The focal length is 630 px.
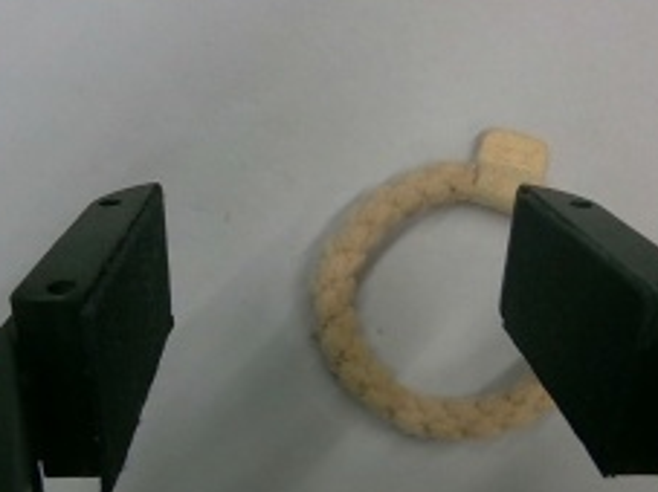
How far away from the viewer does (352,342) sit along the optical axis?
0.128m

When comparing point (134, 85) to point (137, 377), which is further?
point (134, 85)

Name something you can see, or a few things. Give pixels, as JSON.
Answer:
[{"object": "ring", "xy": [413, 302]}]

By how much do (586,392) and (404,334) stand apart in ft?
0.164

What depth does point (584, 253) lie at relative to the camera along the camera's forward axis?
0.087 metres

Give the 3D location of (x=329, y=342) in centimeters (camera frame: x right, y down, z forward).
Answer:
(0.0, 2.0, 12.8)

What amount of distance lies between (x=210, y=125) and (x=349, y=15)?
0.130 ft

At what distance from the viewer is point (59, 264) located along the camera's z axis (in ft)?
0.250

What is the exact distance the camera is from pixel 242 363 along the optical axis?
0.424ft

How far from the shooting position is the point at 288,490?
4.98 inches

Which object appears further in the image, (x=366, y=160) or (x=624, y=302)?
(x=366, y=160)

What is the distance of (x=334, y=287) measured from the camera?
12.8cm

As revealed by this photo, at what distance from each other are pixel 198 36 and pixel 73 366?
0.092 metres

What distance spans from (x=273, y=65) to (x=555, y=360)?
85 mm

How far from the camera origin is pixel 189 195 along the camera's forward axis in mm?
134

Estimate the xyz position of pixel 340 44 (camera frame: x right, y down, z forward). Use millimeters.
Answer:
(2, -44, 140)

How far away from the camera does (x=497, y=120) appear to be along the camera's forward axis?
139 millimetres

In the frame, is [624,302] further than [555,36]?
No
